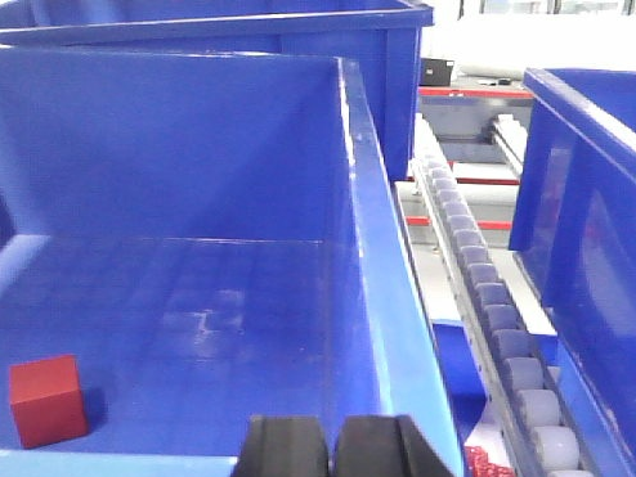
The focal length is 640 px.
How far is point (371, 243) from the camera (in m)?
0.228
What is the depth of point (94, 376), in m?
0.424
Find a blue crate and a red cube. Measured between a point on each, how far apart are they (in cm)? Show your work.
Blue crate: pixel (152, 228), depth ≈ 59.1 cm
Red cube: pixel (46, 395), depth ≈ 34.9 cm
Offset in the image plane ≈ 11.4 cm
Depth offset = 59.1 − 34.9 = 24.2 cm
Straight-line distance = √(offset in the image plane² + depth offset²) = √(11.4² + 24.2²) = 26.8 cm
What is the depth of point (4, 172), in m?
0.570
